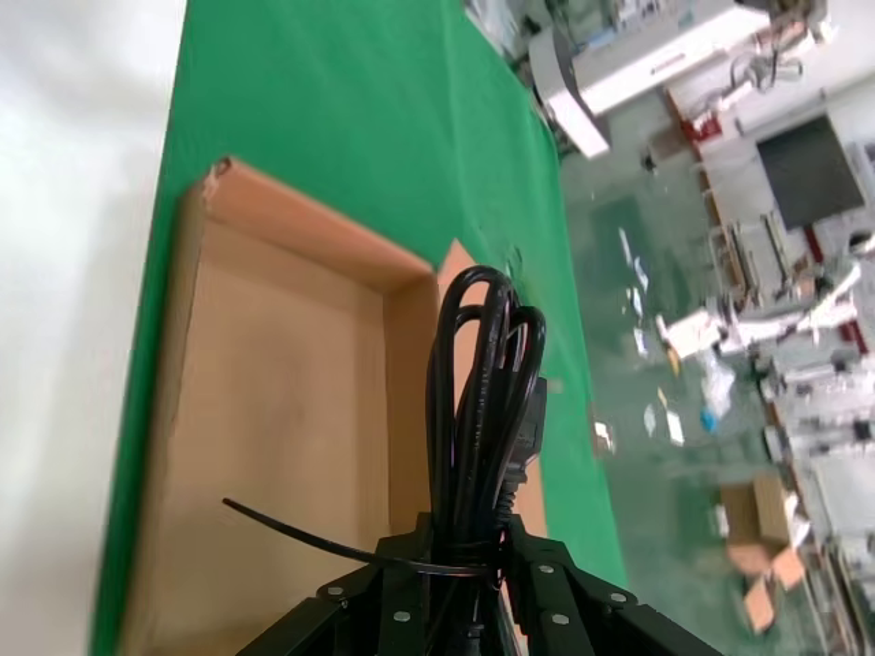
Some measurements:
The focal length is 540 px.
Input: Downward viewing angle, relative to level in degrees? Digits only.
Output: 34
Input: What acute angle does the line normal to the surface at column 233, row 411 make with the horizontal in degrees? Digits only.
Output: 89
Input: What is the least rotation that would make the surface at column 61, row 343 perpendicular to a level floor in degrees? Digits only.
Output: 90
